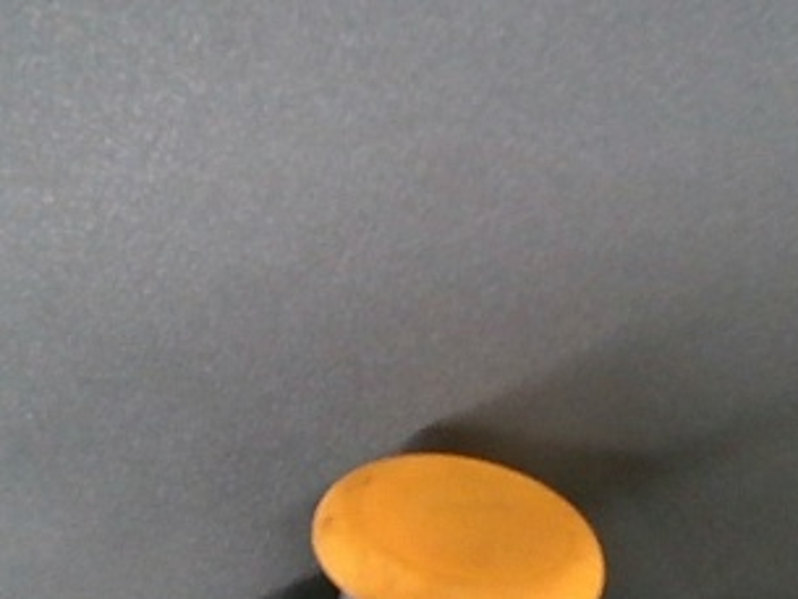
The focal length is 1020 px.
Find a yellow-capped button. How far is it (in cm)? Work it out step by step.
Location: (456, 547)
Edges: (315, 550), (600, 550)
Span in the image = 600 - 315 = 285 px
Physical span ≈ 3.7 cm
Distance from the camera = focal length * physical span / span in the image = 1020 * 3.7 / 285 = 13.2 cm
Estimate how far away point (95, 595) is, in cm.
16.8
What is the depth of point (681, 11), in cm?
12.5
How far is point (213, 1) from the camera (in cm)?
13.2
